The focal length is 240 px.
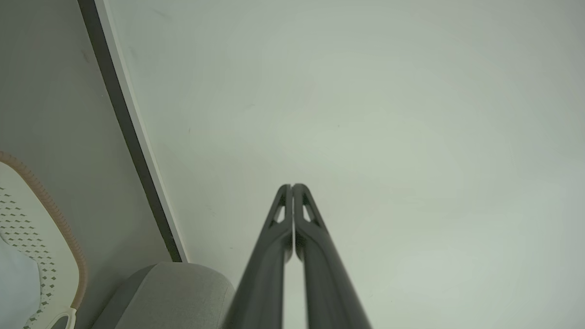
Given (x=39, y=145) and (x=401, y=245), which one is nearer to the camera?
(x=39, y=145)

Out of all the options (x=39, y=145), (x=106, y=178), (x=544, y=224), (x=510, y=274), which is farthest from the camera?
(x=510, y=274)

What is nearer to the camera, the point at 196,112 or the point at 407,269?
the point at 196,112

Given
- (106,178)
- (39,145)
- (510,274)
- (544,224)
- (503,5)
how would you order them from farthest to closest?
(510,274), (544,224), (106,178), (503,5), (39,145)

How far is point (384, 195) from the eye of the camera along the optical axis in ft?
2.498

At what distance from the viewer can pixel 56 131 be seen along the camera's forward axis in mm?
473

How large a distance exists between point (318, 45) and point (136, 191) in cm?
68.9

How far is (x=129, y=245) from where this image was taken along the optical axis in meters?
0.696

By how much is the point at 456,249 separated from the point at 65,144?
4.057 ft

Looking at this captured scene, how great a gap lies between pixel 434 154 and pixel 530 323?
1251 millimetres

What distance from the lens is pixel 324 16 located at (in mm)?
531

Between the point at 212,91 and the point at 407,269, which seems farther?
the point at 407,269

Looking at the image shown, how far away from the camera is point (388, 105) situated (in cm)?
62.2

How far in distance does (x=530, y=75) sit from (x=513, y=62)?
60mm

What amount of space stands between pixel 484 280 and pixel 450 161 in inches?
25.80

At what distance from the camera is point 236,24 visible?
0.540 meters

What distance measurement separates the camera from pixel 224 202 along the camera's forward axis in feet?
2.596

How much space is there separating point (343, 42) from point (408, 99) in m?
0.224

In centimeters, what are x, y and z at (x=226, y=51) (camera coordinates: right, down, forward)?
(-15.7, -27.2, 56.7)

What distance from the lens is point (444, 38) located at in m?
0.541

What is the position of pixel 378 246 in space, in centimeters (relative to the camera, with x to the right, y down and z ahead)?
(32.5, 30.9, 87.6)

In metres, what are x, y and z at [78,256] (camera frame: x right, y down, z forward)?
(-0.363, 0.156, 0.373)

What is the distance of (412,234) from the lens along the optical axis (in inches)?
33.01
